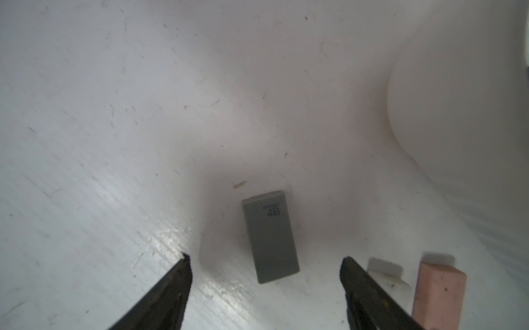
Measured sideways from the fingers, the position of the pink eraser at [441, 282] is 11.1 cm right.
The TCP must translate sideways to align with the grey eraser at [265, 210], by 0.1 cm right.
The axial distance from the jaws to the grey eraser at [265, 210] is 1.7 cm.
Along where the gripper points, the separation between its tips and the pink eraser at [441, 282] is 0.8 cm.
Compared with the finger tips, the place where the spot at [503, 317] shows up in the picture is lower.
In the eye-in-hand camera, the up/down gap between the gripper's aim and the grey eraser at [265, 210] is 1.9 cm up.
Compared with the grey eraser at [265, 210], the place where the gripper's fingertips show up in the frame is lower.
